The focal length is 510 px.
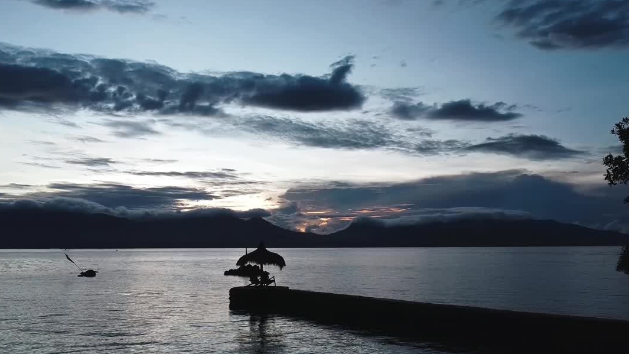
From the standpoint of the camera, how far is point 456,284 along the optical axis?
254ft

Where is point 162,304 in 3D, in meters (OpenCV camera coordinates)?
(-14.58, 12.16, 48.23)

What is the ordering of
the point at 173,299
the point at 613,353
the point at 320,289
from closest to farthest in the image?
the point at 613,353, the point at 173,299, the point at 320,289

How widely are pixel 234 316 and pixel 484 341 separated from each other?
1957 cm

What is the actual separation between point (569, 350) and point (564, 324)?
1.11 m

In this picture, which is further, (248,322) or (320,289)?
(320,289)

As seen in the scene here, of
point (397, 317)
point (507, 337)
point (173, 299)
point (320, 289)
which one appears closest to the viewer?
point (507, 337)

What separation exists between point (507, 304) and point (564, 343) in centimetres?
3053

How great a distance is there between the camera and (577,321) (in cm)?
2185

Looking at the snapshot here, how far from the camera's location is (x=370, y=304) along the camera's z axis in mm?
32707

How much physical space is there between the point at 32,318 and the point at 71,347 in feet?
48.6

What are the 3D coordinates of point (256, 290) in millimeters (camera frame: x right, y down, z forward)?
(-4659, 9114, 40768)

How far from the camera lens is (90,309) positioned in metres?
43.6

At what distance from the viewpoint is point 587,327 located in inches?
841

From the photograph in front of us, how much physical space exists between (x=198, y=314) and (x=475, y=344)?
22.6 metres

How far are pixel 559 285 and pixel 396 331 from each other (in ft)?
190

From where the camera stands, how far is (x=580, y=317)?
2259 cm

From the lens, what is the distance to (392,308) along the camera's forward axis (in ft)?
102

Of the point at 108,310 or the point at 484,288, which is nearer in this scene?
the point at 108,310

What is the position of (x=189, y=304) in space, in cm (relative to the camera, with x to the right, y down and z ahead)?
(-1183, 1206, 4771)

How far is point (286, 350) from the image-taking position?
24.7 meters

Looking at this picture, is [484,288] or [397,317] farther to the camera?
[484,288]

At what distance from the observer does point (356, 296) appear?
3534 centimetres
